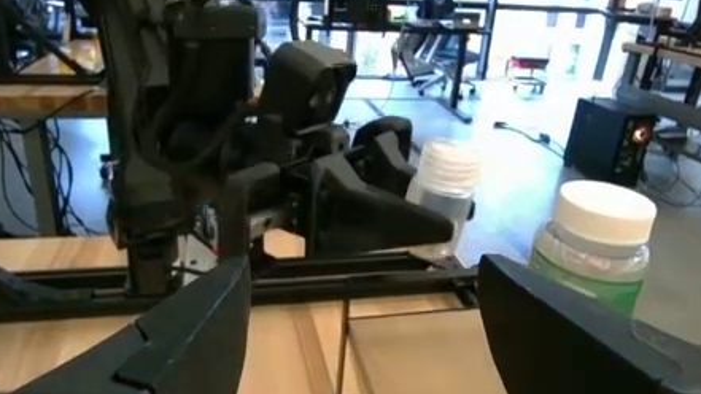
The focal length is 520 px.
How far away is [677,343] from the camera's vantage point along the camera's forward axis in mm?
71

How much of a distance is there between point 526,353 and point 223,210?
180 mm

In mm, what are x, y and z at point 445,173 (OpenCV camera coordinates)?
(48, -12, 265)

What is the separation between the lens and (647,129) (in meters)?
3.205

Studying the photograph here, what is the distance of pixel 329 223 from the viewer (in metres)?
0.282

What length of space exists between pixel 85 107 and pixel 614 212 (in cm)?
153.8

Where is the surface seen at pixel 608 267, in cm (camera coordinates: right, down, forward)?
(13.4, 3.7, 27.4)

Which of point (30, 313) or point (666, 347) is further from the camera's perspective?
point (30, 313)

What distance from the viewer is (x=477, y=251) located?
96.56 inches

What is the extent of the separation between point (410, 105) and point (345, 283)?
4303mm

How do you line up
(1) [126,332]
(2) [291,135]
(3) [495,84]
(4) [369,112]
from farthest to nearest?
(3) [495,84] → (4) [369,112] → (2) [291,135] → (1) [126,332]

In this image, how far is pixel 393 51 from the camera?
5.099 metres

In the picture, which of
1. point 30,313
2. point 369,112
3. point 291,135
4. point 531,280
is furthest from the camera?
point 369,112

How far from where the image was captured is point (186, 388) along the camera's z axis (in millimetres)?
66

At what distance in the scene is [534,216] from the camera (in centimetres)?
285.2

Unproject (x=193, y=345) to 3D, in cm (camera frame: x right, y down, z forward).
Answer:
(-2.1, 2.0, 6.7)

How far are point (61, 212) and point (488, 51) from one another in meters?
4.238

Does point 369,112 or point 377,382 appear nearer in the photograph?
point 377,382

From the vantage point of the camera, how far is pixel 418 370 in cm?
31.8

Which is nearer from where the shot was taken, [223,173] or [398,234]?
[398,234]

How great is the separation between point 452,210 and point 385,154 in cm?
6.7

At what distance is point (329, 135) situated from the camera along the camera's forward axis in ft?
1.050

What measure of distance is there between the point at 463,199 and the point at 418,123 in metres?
4.111
